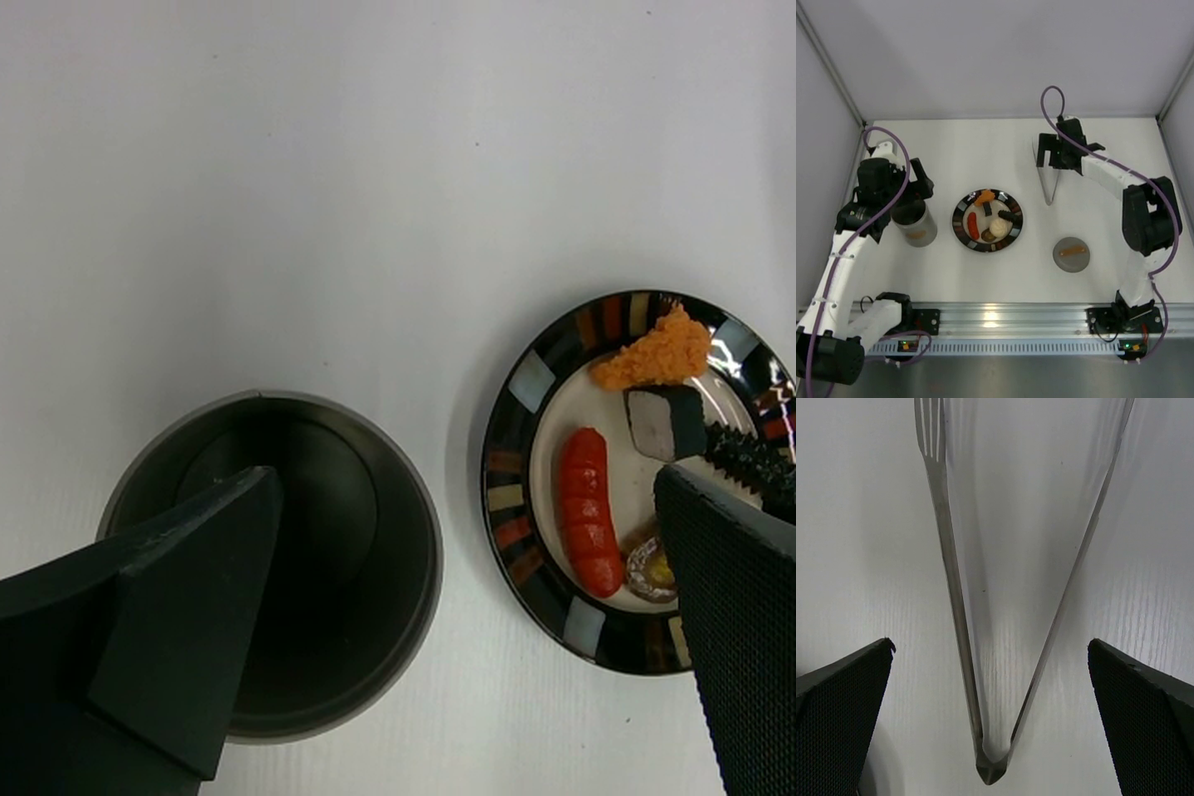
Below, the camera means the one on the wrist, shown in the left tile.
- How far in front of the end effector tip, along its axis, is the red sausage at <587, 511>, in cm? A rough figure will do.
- 10 centimeters.
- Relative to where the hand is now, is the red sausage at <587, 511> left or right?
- Right.
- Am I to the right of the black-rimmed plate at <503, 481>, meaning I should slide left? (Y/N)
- N.
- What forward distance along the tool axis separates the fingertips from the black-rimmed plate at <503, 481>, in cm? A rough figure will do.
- 11 centimeters.
